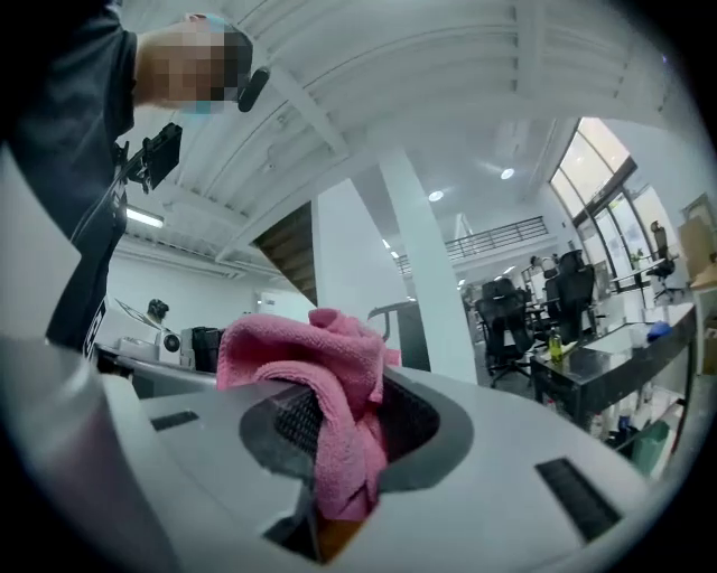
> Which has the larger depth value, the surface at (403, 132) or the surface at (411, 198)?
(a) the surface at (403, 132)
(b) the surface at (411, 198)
(a)
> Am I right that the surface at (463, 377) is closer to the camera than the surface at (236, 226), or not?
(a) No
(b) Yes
(b)
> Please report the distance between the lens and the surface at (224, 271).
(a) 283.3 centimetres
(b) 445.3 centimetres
(a)
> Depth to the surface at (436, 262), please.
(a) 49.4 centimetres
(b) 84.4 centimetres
(b)
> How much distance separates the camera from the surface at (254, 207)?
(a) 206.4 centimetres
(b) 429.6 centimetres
(a)
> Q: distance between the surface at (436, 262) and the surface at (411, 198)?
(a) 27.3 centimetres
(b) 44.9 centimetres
(b)
